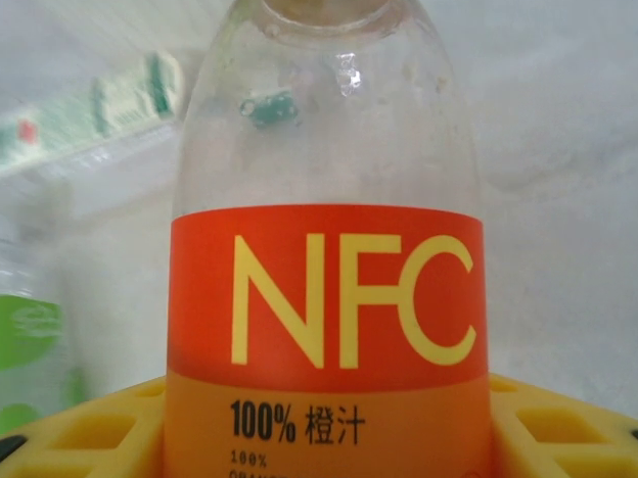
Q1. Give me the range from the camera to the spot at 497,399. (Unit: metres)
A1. Its depth is about 0.073 metres.

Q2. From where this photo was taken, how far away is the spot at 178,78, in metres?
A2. About 0.200 metres.

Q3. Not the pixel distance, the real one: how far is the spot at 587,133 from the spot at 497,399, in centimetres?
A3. Approximately 18.8 centimetres.

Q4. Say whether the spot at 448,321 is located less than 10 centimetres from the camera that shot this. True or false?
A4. true

